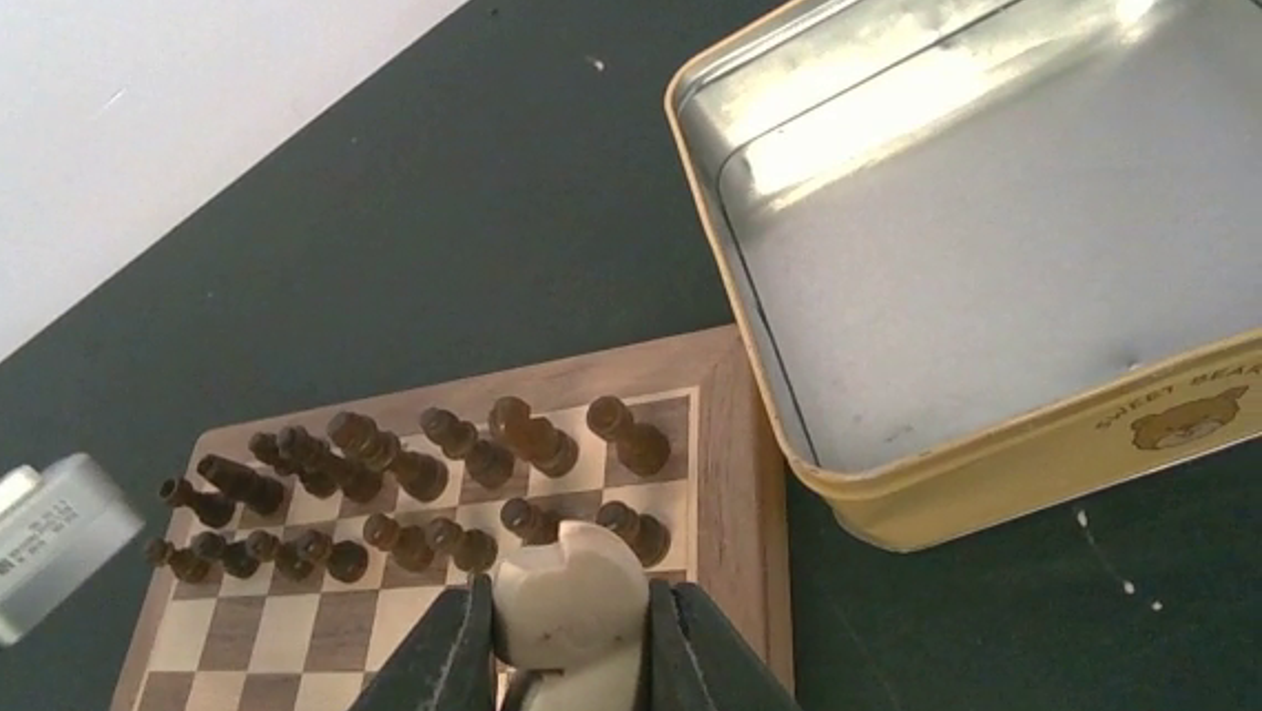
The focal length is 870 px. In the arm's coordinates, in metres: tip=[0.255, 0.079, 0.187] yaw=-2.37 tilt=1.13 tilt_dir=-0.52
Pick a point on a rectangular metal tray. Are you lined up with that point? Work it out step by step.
Rectangular metal tray: at (975, 167)
Spot straight below the gripper: (569, 636)
Offset right in the image ≈ 0.064 m
Offset up in the image ≈ 0.199 m
Image right, in the arm's axes = (cos(yaw), sin(yaw)) = (cos(-2.37), sin(-2.37)) = (-0.717, -0.697)
Image up, in the arm's axes = (-sin(yaw), cos(yaw)) = (0.697, -0.717)
Move = offset right × image right + offset up × image up = 0.064 × (-0.717, -0.697) + 0.199 × (0.697, -0.717) = (0.093, -0.187) m
New position = tip + move = (0.255, 0.079) + (0.093, -0.187) = (0.348, -0.108) m
Length of the move = √(0.093² + (-0.187)²) = 0.209 m
Lined up (within 0.02 m)? 0.209 ≥ 0.02, so no
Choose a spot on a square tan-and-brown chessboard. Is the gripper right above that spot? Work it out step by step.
Square tan-and-brown chessboard: at (240, 670)
Spot straight below the gripper: (569, 636)
Offset right in the image ≈ -0.238 m
Offset up in the image ≈ 0.056 m, ignoring height (the point only appears below the landing spot because of the viewpoint)
Image right, in the arm's axes = (cos(yaw), sin(yaw)) = (cos(-2.37), sin(-2.37)) = (-0.717, -0.697)
Image up, in the arm's axes = (-sin(yaw), cos(yaw)) = (0.697, -0.717)
Move = offset right × image right + offset up × image up = -0.238 × (-0.717, -0.697) + 0.056 × (0.697, -0.717) = (0.210, 0.126) m
New position = tip + move = (0.255, 0.079) + (0.210, 0.126) = (0.465, 0.205) m
Length of the move = √(0.210² + 0.126²) = 0.245 m
Lined up (within 0.02 m)? 0.245 ≥ 0.02, so no
